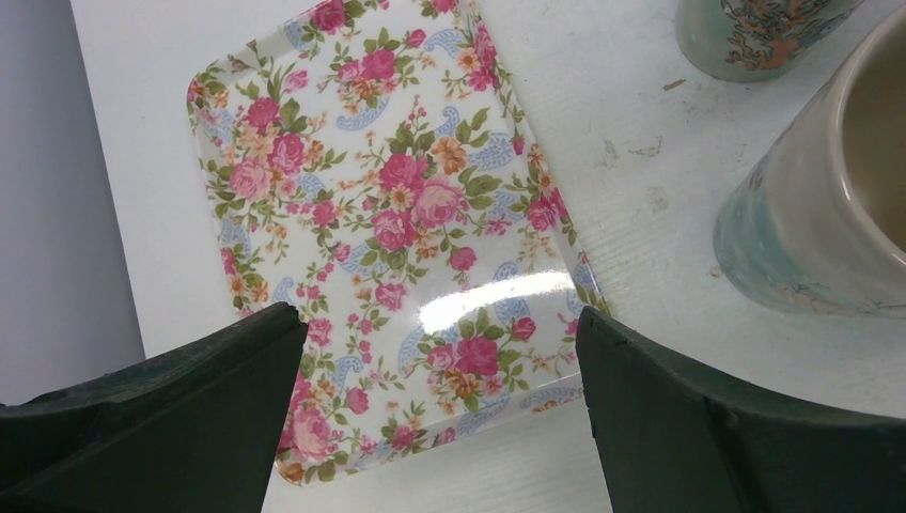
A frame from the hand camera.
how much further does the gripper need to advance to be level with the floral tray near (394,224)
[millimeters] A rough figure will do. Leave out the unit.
121
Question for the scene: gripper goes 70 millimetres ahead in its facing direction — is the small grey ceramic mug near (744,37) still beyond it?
yes
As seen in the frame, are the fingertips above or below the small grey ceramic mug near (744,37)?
below
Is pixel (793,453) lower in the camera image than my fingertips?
yes
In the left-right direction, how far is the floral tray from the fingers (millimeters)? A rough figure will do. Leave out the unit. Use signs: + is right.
-31
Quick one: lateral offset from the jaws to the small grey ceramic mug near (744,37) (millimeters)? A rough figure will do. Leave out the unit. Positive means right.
143
